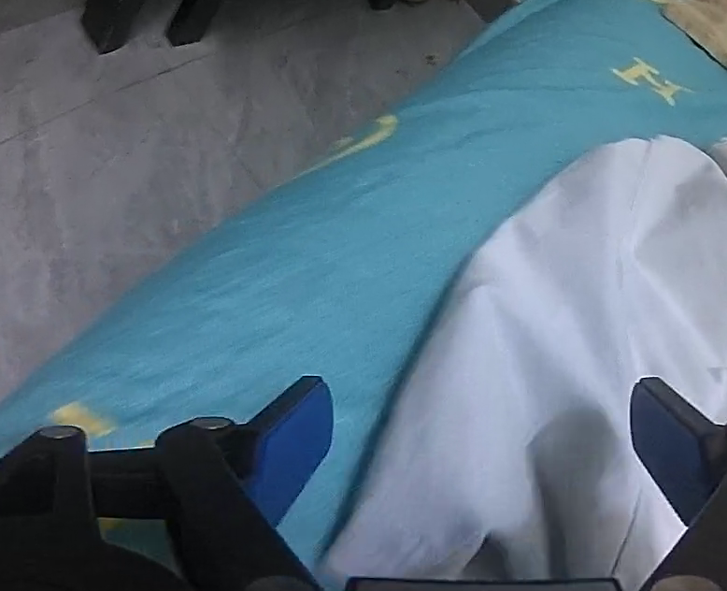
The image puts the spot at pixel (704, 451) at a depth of 10.1 centimeters.
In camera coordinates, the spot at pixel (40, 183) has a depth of 52.3 centimeters.
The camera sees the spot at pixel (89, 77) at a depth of 58.6 centimeters.
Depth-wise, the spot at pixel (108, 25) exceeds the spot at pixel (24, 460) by 49.5 centimeters.
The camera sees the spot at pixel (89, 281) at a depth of 51.6 centimeters.
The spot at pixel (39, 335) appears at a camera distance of 47.6 centimeters.
